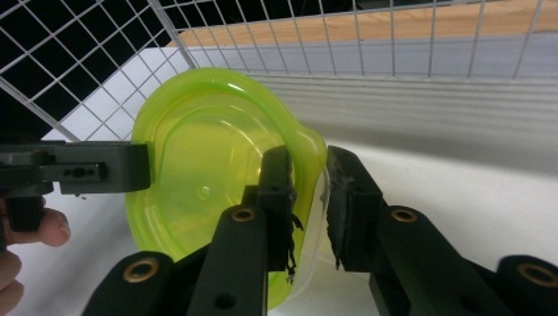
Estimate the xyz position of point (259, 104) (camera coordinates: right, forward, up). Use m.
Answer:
(-0.008, 0.117, 0.022)

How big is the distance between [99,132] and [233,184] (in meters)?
0.320

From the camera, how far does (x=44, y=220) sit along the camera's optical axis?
0.163 meters

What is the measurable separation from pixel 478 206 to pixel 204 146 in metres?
0.141

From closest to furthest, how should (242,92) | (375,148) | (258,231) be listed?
(258,231) < (242,92) < (375,148)

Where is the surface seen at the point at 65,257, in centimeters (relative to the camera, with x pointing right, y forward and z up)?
(-18.2, 24.2, -8.5)

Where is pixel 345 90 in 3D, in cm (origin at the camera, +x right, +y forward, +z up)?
(5.6, 23.7, 5.6)

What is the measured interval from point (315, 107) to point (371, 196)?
0.171 metres

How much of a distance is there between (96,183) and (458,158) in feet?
0.638

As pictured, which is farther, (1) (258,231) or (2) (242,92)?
(2) (242,92)

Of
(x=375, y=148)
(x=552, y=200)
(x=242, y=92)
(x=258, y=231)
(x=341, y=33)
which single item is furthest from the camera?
(x=341, y=33)

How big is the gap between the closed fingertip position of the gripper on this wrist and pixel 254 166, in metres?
0.019

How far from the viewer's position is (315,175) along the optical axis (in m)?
0.098

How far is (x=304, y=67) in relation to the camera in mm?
279

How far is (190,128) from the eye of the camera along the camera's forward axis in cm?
13.8

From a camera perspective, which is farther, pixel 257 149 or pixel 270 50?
pixel 270 50

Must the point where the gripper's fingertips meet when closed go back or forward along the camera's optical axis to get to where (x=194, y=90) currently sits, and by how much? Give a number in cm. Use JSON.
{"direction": "forward", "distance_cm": 2.0}

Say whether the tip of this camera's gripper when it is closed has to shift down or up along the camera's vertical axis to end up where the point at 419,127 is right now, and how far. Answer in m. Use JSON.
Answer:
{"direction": "up", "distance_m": 0.027}

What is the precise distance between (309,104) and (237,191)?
141mm

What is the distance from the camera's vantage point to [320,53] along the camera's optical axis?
0.950 ft

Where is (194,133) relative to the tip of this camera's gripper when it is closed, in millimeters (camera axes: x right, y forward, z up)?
(-49, 23, 18)

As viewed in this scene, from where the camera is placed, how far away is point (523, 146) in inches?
6.22

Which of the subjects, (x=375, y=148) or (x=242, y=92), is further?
(x=375, y=148)

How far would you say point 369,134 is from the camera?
0.200 metres

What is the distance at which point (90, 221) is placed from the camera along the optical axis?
0.856ft

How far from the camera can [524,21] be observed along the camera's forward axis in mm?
231

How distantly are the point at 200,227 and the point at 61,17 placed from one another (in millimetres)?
574
